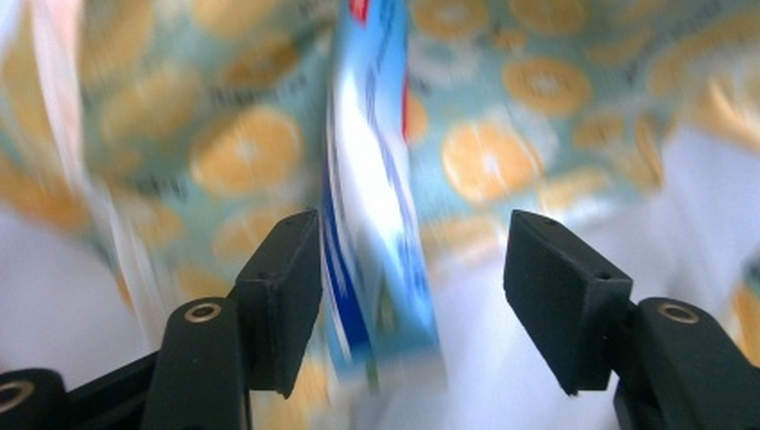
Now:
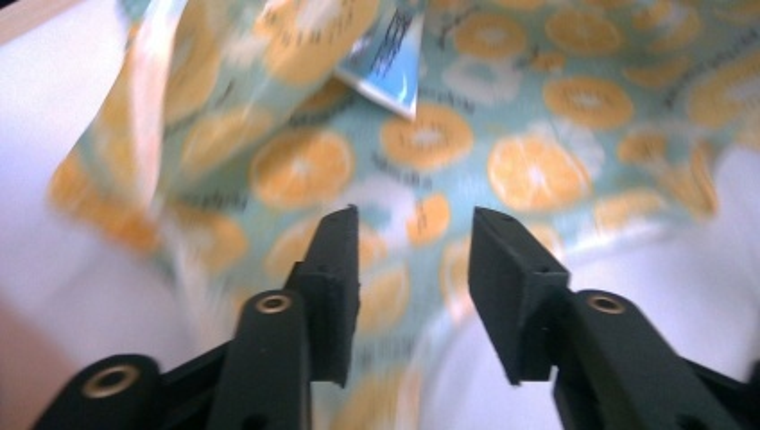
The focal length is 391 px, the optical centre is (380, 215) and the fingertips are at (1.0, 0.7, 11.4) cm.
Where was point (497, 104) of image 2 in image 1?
[455, 86]
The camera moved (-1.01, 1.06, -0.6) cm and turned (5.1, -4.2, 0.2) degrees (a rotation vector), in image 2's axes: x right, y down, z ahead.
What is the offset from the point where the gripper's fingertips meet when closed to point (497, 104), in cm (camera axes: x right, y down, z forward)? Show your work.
In image 1: (455, 86)
Lens distortion: small
Corrected for the turn = (455, 86) rotated by (-5.1, 4.2, -0.2) degrees = (483, 121)
Shift in y = 121 - 104 = 17 px
Pixels from centre = 121 - 215 = -94 px
Depth = (focal length * move down - pixels from centre * move ahead) / shift = (391 * 1.06 - (-94) * (-0.6)) / 17 = (414.46 - 56.4) / 17 = 358.06 / 17 = 21.1 cm
Right of the camera = (x - centre x) * depth / focal length = (497 - 380) * 21.1 / 391 = 6.3 cm
Down from the camera = (y - centre y) * depth / focal length = (104 - 215) * 21.1 / 391 = -6.0 cm
Offset = (right, down, depth) - fingertips = (6.3, -6.0, 21.1) - (1.0, 0.7, 11.4) = (5.3, -6.7, 9.7) cm
If I closed now, would that point be between the fingertips? no
